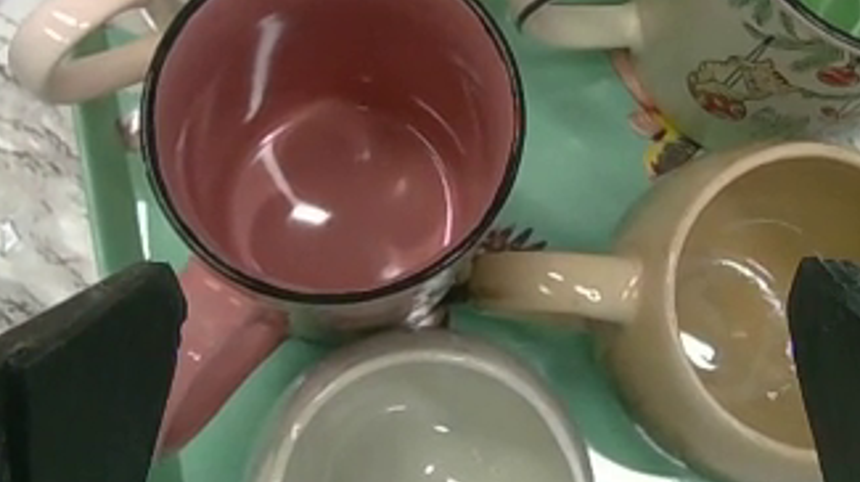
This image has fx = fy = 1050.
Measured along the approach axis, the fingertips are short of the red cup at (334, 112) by 12.7 cm.
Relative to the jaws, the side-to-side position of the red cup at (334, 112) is 5.0 cm left.
